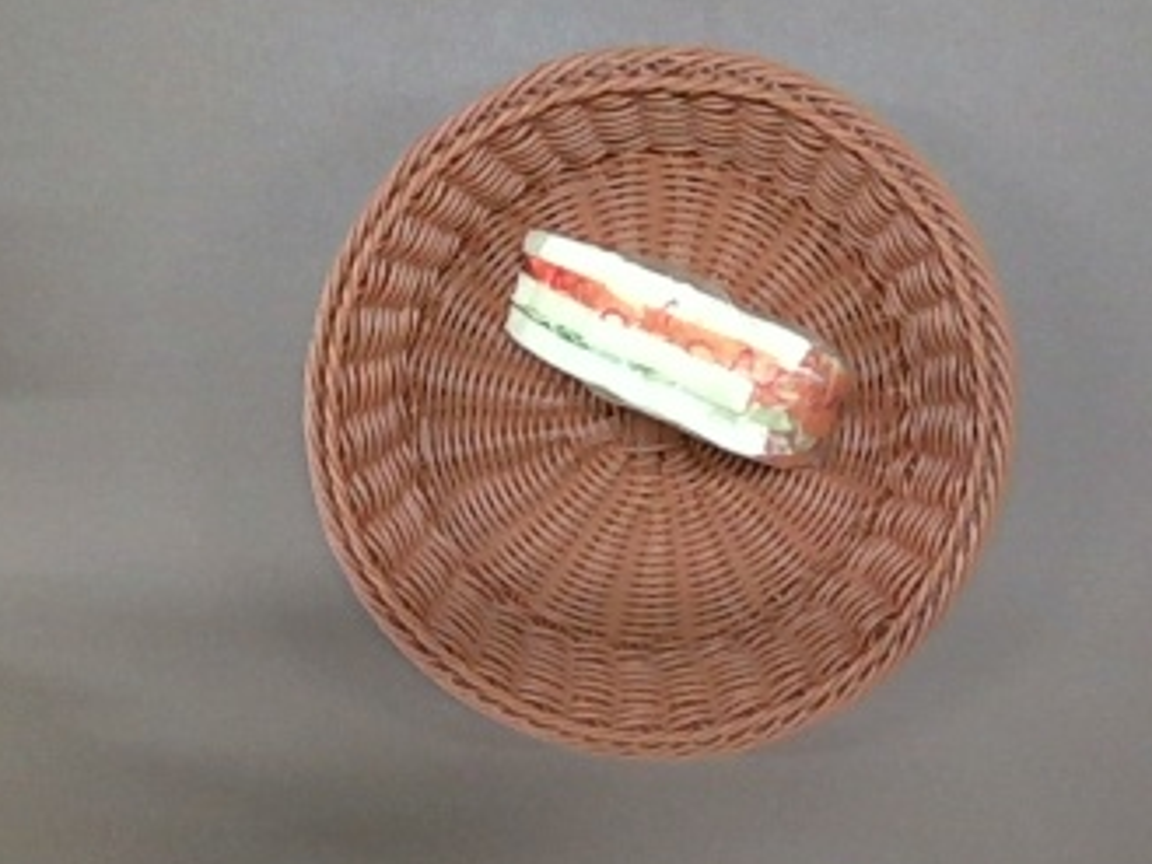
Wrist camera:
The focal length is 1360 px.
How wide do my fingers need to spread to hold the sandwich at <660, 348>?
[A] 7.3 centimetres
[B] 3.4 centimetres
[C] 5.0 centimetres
C
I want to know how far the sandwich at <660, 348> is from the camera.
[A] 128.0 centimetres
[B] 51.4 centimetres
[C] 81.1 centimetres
B
